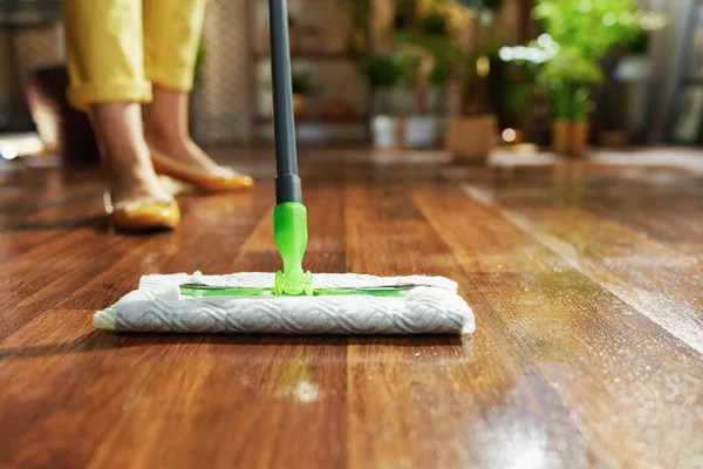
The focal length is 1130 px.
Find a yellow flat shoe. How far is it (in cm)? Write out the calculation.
Location: (200, 177)
Opposite edges: (151, 161), (251, 187)
Apparent span = sqrt((251 - 151)^2 + (187 - 161)^2) = 103 px
Real span ≈ 15.8 cm
Distance = focal length * real span / apparent span = 1130 * 15.8 / 103 = 173.3 cm
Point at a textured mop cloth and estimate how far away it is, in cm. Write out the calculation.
Location: (289, 311)
Opposite edges: (100, 311), (469, 307)
Apparent span = sqrt((469 - 100)^2 + (311 - 307)^2) = 369 px
Real span ≈ 30.0 cm
Distance = focal length * real span / apparent span = 1130 * 30.0 / 369 = 91.9 cm
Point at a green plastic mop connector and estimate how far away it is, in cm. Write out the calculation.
Location: (291, 249)
Opposite edges: (288, 202), (294, 294)
Apparent span = sqrt((294 - 288)^2 + (294 - 202)^2) = 92 px
Real span ≈ 7.8 cm
Distance = focal length * real span / apparent span = 1130 * 7.8 / 92 = 95.8 cm
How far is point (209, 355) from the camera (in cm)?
90.2
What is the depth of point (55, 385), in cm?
86.1
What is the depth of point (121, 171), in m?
1.400
